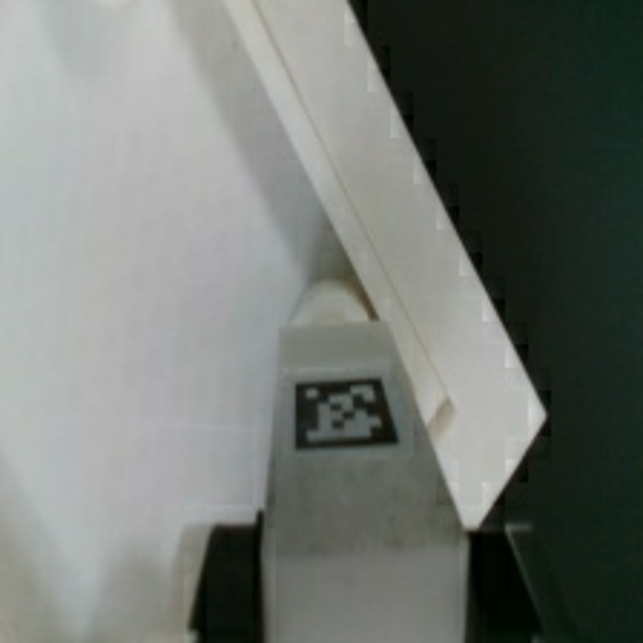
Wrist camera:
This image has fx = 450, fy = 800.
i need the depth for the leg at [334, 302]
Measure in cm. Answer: approximately 15.0 centimeters
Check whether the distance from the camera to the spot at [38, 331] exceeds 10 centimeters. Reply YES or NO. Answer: YES
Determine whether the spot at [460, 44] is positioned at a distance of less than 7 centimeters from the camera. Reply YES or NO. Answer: NO
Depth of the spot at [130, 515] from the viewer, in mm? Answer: approximately 172 millimeters
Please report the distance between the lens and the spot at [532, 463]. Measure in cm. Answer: approximately 17.0 centimeters
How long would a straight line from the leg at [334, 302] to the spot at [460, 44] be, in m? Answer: approximately 0.069 meters
